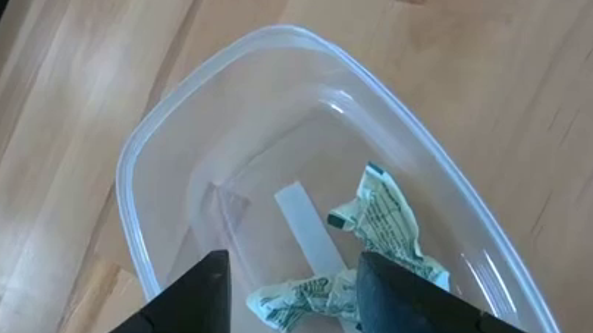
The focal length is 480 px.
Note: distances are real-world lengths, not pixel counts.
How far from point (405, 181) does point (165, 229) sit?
0.10m

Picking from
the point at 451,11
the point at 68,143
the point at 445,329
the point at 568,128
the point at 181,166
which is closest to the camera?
the point at 445,329

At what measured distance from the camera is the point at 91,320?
0.677 feet

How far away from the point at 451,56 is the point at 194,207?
11.5 cm

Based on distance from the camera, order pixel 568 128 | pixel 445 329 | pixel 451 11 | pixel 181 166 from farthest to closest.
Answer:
pixel 181 166 > pixel 451 11 > pixel 568 128 > pixel 445 329

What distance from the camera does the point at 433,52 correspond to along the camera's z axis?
17.9 cm

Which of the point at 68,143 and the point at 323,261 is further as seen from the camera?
the point at 68,143

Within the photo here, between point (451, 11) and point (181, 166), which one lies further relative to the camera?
point (181, 166)

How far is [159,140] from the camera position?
0.697ft

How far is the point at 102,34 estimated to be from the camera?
23.8 cm

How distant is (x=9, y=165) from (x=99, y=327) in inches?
4.23

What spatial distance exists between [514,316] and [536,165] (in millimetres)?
49

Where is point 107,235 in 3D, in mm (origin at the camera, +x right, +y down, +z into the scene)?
(-88, 32, 212)

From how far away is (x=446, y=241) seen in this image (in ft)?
0.54

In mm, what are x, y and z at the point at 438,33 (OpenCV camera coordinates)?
(51, -48, 180)

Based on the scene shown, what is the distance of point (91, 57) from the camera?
23.8cm

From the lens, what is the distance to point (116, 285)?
0.674ft

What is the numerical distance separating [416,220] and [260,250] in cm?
6.0

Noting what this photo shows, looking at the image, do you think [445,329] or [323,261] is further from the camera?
[323,261]

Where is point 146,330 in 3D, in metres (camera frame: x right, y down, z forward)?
(-0.021, 0.023, 0.065)

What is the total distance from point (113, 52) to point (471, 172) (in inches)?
6.89

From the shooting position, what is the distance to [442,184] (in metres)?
0.17

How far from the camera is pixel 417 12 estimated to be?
18.4cm
